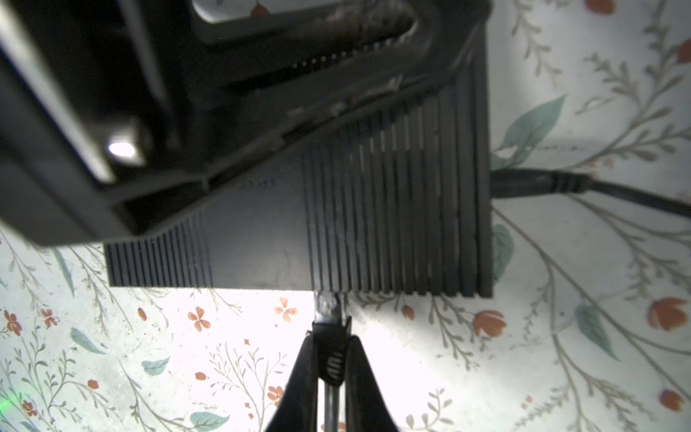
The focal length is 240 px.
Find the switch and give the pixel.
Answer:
(392, 224)

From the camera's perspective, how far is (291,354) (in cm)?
12.3

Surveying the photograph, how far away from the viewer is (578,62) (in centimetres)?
7.4

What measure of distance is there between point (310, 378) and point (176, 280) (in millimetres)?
60

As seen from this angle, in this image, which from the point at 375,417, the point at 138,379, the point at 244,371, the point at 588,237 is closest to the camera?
the point at 375,417

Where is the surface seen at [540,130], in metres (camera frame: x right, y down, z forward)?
(0.069, -0.025, 0.080)

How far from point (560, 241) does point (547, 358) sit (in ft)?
0.144

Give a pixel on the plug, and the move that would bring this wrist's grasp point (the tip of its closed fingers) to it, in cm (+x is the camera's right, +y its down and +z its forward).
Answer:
[329,321], offset (0.0, -1.5, -1.0)

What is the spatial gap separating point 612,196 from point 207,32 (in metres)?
0.131

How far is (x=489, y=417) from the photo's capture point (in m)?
0.103

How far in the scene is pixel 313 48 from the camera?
6.8 cm

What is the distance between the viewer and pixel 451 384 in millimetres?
104

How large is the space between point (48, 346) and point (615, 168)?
33.4 cm

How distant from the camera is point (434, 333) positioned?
102mm

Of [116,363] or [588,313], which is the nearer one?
[588,313]

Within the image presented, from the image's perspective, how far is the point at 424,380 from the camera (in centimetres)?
10.7

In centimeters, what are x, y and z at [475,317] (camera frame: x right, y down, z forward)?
(5.7, 4.0, 9.7)

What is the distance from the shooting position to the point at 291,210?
72 millimetres

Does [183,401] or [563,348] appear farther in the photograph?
[183,401]
